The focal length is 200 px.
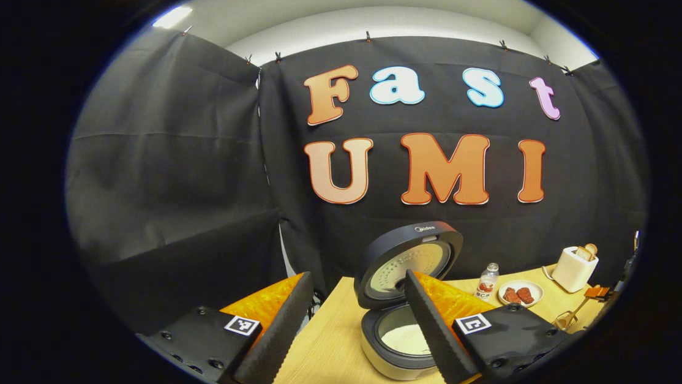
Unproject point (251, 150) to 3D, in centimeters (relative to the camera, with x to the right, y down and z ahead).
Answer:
(-44.3, -22.7, 87.7)

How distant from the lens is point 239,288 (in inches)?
25.77

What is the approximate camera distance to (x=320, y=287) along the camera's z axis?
3.507 feet

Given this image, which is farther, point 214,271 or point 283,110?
point 283,110

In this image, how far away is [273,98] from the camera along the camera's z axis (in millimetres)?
926

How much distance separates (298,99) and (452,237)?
940 millimetres

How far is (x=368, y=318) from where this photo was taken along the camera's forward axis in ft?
1.14

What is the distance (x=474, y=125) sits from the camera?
23.92 inches

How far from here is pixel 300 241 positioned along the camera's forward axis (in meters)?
1.03

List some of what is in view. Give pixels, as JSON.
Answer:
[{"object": "rice cooker", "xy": [391, 360]}, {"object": "holder", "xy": [567, 318]}]

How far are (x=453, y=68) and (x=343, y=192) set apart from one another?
0.83 meters

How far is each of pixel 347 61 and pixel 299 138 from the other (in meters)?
0.51

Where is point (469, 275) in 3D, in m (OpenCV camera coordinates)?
(0.572, 0.436, 0.664)

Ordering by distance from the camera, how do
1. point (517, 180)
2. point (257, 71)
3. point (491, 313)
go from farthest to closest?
1. point (257, 71)
2. point (517, 180)
3. point (491, 313)

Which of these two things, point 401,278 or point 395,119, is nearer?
point 401,278

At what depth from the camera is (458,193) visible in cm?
65.9

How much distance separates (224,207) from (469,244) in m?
1.02

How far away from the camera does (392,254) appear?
283mm
